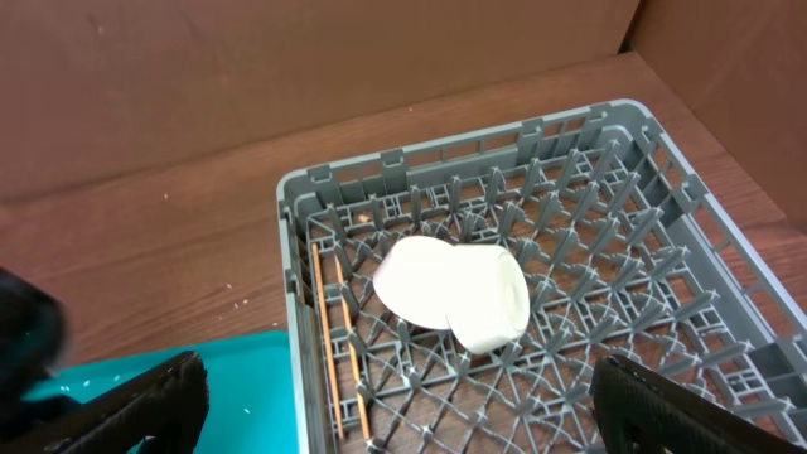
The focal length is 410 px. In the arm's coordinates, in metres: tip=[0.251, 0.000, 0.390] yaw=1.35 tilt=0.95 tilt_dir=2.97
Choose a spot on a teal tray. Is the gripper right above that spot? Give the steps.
Teal tray: at (250, 426)
Going straight down, the gripper lands at: (425, 441)
Offset right in the picture ≈ -0.199 m
Offset up in the picture ≈ 0.013 m
Picture right, in the arm's axes = (cos(yaw), sin(yaw)) = (cos(1.35), sin(1.35)) = (0.219, 0.976)
Picture up, in the arm's axes = (-sin(yaw), cos(yaw)) = (-0.976, 0.219)
Move = offset right * picture right + offset up * picture up = -0.199 * (0.219, 0.976) + 0.013 * (-0.976, 0.219) = (-0.056, -0.191) m
Target = tip + move = (0.251, 0.000) + (-0.056, -0.191) = (0.195, -0.191) m
Distance to move = sqrt((-0.056)^2 + (-0.191)^2) = 0.199 m
Lined up (within 0.02 m)? 0.199 >= 0.02, so no
